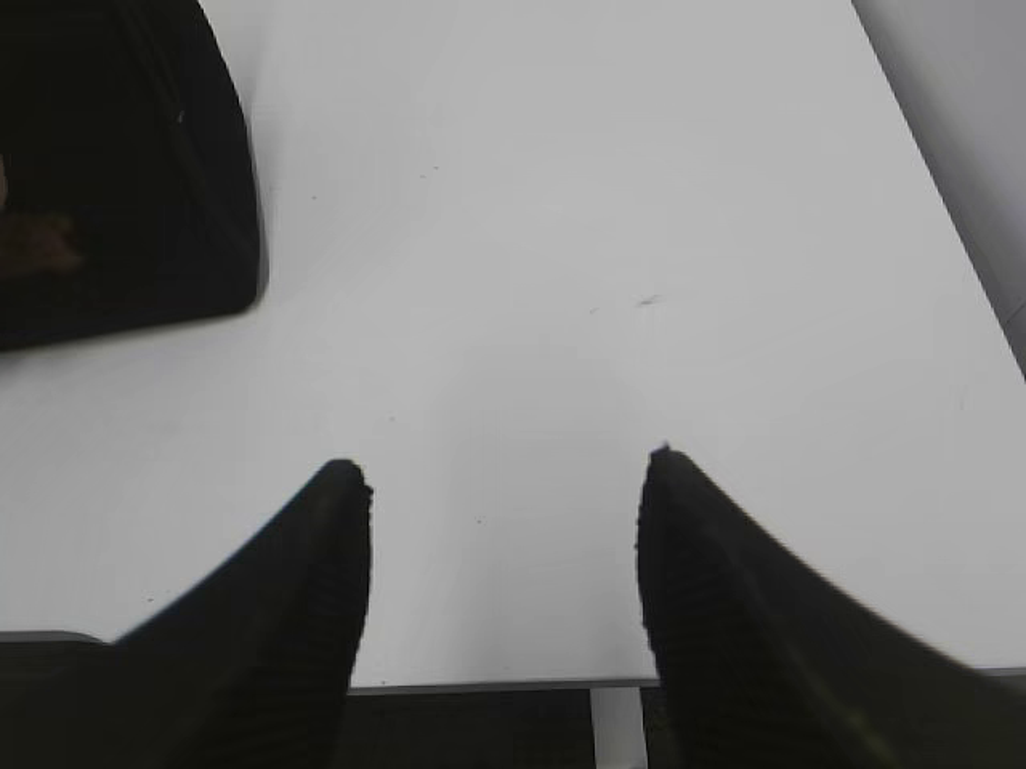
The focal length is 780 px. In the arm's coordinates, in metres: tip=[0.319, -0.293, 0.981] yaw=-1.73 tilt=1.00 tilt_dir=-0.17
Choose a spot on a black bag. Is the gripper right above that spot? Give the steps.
Black bag: pixel (125, 140)
Spot straight below the gripper: (495, 732)
Offset right in the image: about -0.147 m
Offset up in the image: about 0.204 m
Image right, in the arm's axes = (cos(yaw), sin(yaw)) = (cos(-1.73), sin(-1.73)) = (-0.159, -0.987)
Image up, in the arm's axes = (-sin(yaw), cos(yaw)) = (0.987, -0.159)
Move = offset right * image right + offset up * image up = -0.147 * (-0.159, -0.987) + 0.204 * (0.987, -0.159) = (0.225, 0.113) m
Target = tip + move = (0.319, -0.293) + (0.225, 0.113) = (0.544, -0.180) m
Length of the move = sqrt(0.225^2 + 0.113^2) = 0.252 m
Lined up (within 0.02 m)? 0.252 >= 0.02, so no
